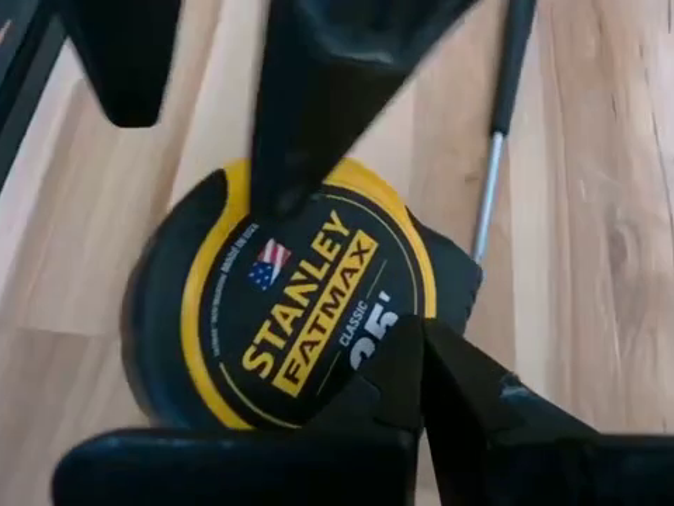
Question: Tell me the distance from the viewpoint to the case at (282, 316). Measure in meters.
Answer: 0.088 meters

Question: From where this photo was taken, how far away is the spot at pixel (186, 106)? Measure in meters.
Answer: 0.156 meters

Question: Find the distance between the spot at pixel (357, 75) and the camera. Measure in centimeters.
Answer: 6.8 centimeters

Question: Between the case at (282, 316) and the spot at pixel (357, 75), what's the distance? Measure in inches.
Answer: 1.8 inches

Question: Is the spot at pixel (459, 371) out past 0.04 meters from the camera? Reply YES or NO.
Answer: YES

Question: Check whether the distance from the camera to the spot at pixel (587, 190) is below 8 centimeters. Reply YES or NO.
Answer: NO

